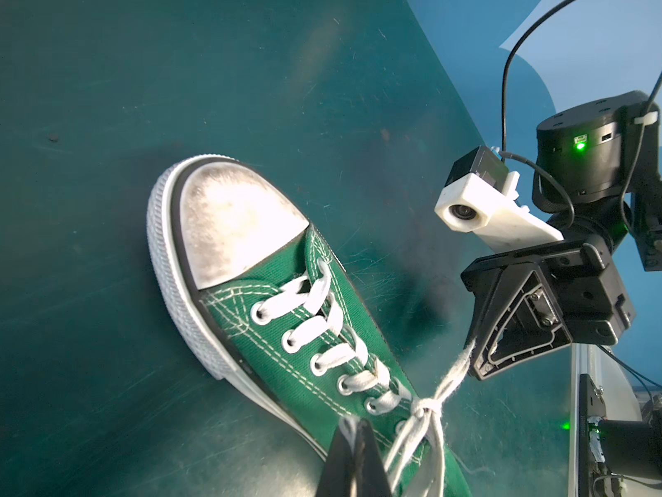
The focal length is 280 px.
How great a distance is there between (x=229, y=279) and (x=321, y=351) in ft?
0.164

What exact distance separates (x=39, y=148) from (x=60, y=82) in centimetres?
3.5

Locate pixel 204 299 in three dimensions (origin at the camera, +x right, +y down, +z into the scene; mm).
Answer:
(-49, 19, 111)

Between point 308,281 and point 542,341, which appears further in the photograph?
point 542,341

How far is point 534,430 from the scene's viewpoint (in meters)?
0.279

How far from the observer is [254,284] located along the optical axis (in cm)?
11.9

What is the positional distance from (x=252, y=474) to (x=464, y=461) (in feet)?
0.574

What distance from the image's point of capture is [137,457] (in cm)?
11.2

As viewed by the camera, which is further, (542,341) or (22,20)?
(542,341)

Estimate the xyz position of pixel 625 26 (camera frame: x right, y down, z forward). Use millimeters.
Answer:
(402, -282, 371)

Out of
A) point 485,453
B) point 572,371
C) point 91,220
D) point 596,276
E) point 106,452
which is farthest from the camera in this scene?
point 572,371

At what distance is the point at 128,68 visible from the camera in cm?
16.4

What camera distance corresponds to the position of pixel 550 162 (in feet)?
0.728

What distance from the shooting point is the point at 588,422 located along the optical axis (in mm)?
343

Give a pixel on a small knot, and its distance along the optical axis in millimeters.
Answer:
(425,406), 123 millimeters

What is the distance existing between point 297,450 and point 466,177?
0.188 metres

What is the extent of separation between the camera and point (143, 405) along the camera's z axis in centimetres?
11.8

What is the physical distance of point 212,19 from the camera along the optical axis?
0.209m
